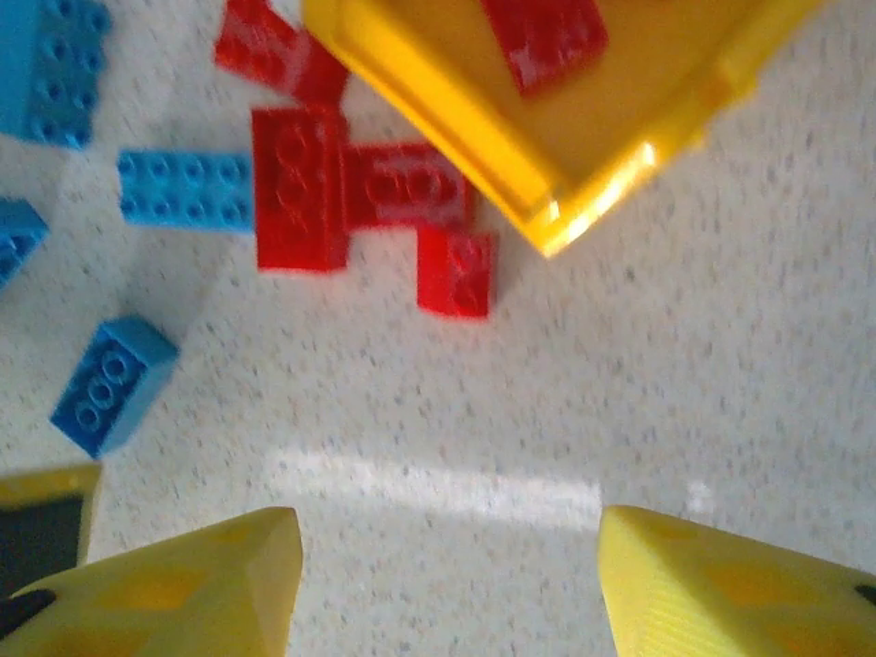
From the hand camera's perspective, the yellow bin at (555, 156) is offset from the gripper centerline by 4.8 centimeters up.
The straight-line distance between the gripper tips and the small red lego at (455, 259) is 11.5 centimeters.
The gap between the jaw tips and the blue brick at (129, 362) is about 20.8 centimeters.
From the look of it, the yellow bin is 17.0 centimeters from the camera.
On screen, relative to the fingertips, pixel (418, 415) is higher.
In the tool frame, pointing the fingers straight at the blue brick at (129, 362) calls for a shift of 14.4 centimeters left and 4.7 centimeters down.
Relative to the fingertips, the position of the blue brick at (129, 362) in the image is higher.
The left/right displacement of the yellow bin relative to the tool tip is 3.5 centimeters right.
